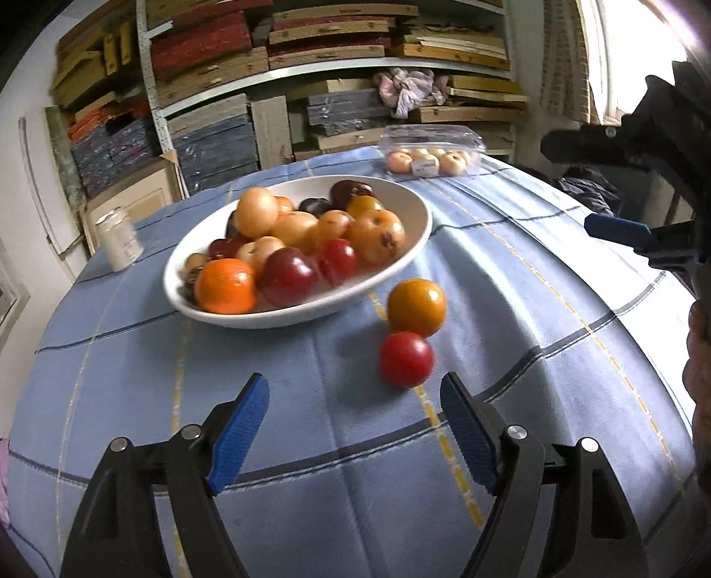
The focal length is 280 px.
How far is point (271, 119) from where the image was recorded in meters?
1.064

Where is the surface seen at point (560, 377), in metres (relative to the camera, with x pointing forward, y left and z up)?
(0.133, -0.129, -0.054)

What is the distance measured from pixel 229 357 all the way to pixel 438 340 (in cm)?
14.3

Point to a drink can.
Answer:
(118, 241)

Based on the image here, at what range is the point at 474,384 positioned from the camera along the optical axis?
0.470 feet

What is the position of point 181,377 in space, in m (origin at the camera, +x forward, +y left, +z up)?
(0.164, 0.126, -0.062)

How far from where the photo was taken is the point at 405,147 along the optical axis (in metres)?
0.435

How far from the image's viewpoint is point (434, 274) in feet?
0.722

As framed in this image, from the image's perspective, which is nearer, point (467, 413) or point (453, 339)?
point (467, 413)

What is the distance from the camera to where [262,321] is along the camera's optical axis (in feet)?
0.505

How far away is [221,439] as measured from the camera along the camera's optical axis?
6.6 cm

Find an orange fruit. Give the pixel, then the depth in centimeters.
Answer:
(416,307), 15.3 centimeters

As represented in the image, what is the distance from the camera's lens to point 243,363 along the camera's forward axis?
6.73 inches

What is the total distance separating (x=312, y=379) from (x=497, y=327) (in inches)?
4.89

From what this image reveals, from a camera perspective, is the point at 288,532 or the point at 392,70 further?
the point at 392,70

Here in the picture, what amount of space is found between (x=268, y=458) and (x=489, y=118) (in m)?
1.587

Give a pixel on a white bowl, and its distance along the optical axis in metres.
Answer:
[402, 205], 0.271 metres

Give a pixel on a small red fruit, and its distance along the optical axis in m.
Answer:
(406,358), 0.135 m

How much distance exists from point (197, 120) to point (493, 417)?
1417 mm

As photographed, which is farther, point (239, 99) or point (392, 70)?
point (392, 70)

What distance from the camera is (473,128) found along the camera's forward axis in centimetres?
117.5
